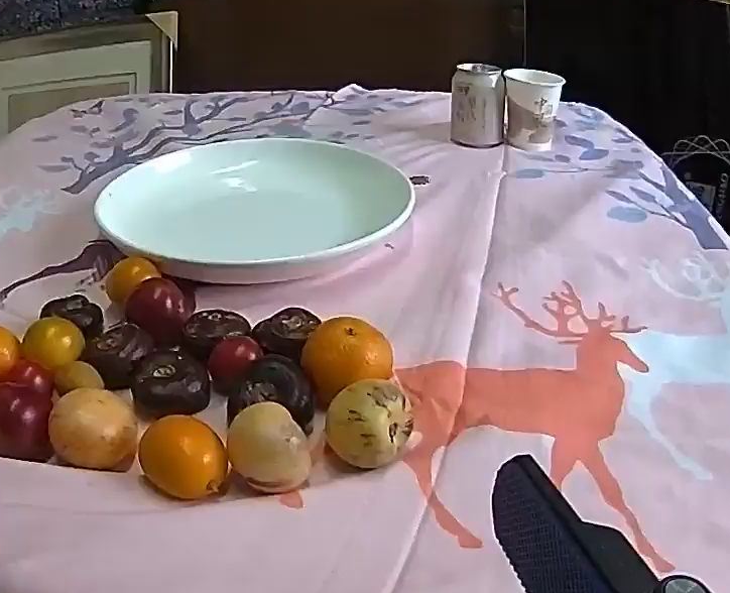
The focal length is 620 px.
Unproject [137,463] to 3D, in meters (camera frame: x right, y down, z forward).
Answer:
(-0.103, 0.078, 0.267)

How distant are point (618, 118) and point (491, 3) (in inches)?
15.48

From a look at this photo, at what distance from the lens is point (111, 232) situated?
0.411 meters

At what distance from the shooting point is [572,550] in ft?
0.292

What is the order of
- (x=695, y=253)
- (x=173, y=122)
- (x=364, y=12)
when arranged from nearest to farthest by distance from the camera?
1. (x=695, y=253)
2. (x=173, y=122)
3. (x=364, y=12)

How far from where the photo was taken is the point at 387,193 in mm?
517

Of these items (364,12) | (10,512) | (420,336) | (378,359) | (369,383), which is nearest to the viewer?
(10,512)

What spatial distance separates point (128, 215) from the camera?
0.487 m

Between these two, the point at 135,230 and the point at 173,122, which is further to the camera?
the point at 173,122

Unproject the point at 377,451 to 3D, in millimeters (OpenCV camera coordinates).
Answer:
(7, 67, 267)

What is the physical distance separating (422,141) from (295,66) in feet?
2.781

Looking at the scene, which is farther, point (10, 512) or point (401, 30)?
point (401, 30)

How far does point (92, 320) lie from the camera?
35.6 centimetres

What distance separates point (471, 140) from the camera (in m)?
0.705

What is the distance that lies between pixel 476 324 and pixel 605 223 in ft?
0.636

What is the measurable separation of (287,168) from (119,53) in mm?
1110

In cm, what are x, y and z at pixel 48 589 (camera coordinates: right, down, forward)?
(-11.2, 11.1, 19.0)

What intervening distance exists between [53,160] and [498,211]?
504mm

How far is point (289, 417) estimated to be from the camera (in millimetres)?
265

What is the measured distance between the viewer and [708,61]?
122.4 centimetres

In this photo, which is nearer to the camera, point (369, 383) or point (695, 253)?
point (369, 383)

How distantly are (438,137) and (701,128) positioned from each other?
3.062ft

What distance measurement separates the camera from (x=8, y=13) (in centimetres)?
150.5
